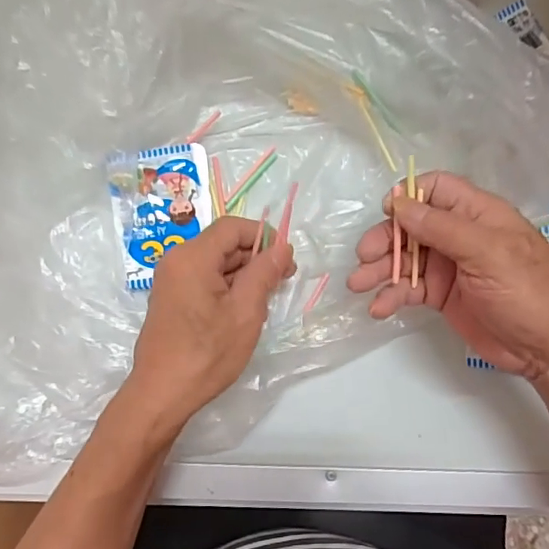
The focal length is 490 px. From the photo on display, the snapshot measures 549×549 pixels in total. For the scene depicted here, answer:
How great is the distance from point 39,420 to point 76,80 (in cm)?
23.2

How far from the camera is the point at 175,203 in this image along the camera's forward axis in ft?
1.233

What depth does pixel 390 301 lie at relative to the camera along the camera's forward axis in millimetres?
302

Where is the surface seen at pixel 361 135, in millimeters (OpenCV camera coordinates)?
(67, -108, 382)

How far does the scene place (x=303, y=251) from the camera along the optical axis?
1.236 feet

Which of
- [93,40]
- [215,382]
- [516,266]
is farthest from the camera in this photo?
[93,40]

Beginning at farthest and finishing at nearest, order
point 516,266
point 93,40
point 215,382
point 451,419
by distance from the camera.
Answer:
point 451,419 → point 93,40 → point 215,382 → point 516,266

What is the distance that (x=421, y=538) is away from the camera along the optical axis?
1.365 ft

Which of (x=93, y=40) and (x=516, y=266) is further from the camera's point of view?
(x=93, y=40)

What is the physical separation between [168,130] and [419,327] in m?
0.241

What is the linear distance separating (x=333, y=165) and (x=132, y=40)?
0.555 feet

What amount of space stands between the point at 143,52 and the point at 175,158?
0.076 m

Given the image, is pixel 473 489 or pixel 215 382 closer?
pixel 215 382

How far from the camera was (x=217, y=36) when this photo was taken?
399 mm

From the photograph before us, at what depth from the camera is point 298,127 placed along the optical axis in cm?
39.1

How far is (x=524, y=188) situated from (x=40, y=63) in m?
0.340

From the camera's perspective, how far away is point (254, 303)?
0.956 feet

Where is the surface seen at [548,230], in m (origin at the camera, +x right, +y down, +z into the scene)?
(0.198, -0.032, 0.356)

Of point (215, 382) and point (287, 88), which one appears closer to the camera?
point (215, 382)

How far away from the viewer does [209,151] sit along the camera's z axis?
0.389m

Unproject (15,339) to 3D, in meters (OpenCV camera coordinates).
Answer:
(-0.160, 0.040, 0.305)

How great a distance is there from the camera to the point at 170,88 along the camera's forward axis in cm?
36.9

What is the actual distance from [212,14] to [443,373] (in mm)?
342
